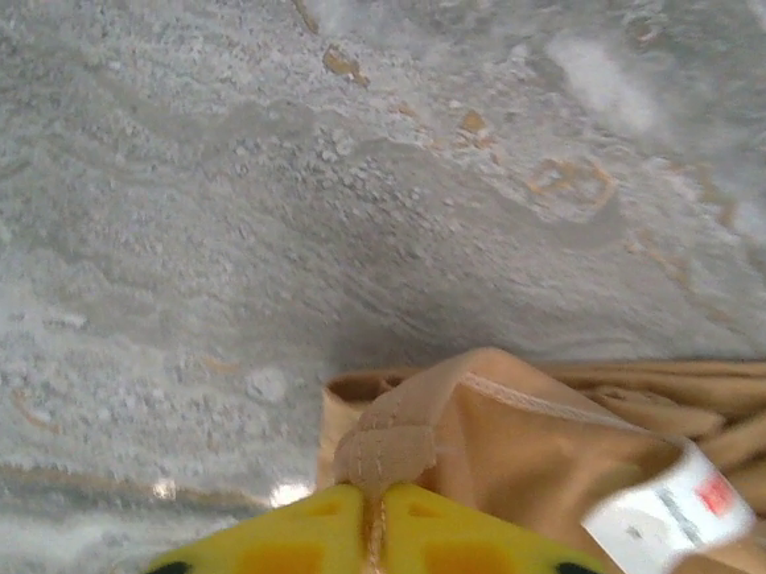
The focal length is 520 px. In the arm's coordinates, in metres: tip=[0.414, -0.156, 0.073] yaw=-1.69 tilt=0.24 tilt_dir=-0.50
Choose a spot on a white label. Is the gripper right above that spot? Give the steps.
White label: at (686, 511)
Going straight down, the gripper lands at: (358, 417)
Offset right in the image: about 0.072 m
Offset up in the image: about -0.014 m
Image right, in the arm's axes = (cos(yaw), sin(yaw)) = (cos(-1.69), sin(-1.69)) = (-0.119, -0.993)
Image up, in the arm's axes = (-sin(yaw), cos(yaw)) = (0.993, -0.119)
Move = offset right * image right + offset up * image up = 0.072 * (-0.119, -0.993) + (-0.014) * (0.993, -0.119) = (-0.022, -0.070) m
Target = tip + move = (0.414, -0.156) + (-0.022, -0.070) = (0.392, -0.226) m
Distance to move = sqrt((-0.022)^2 + (-0.070)^2) = 0.073 m
Lined up (within 0.02 m)? 0.073 >= 0.02, so no
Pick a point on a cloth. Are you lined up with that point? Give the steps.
Cloth: at (489, 429)
Going straight down, the gripper lands at: (358, 417)
Offset right in the image: about 0.031 m
Offset up in the image: about 0.001 m
Image right, in the arm's axes = (cos(yaw), sin(yaw)) = (cos(-1.69), sin(-1.69)) = (-0.119, -0.993)
Image up, in the arm's axes = (-sin(yaw), cos(yaw)) = (0.993, -0.119)
Move = offset right * image right + offset up * image up = 0.031 * (-0.119, -0.993) + 0.001 * (0.993, -0.119) = (-0.003, -0.031) m
Target = tip + move = (0.414, -0.156) + (-0.003, -0.031) = (0.411, -0.187) m
Distance to move = sqrt((-0.003)^2 + (-0.031)^2) = 0.031 m
Lined up (within 0.02 m)? 0.031 >= 0.02, so no
